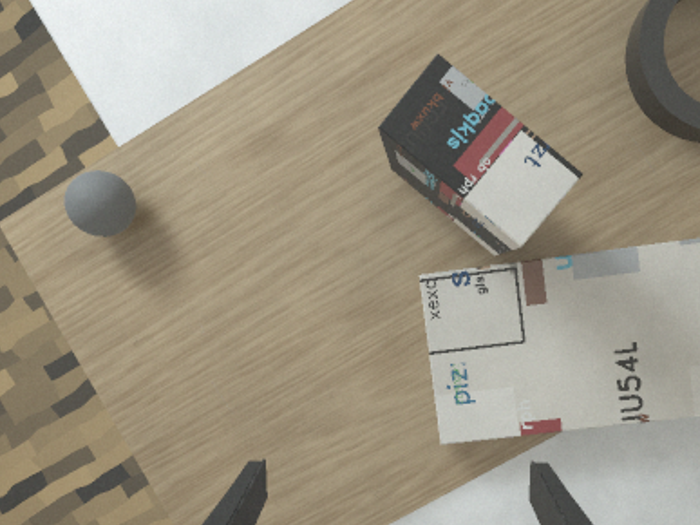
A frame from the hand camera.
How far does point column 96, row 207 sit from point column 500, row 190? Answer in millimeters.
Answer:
234 millimeters
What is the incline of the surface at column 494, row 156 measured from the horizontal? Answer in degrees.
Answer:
0 degrees
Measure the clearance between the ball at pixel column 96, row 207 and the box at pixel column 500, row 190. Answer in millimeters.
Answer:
158 millimeters
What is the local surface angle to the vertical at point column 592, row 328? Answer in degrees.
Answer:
90 degrees
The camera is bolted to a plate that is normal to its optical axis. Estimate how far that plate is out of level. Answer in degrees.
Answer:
7 degrees
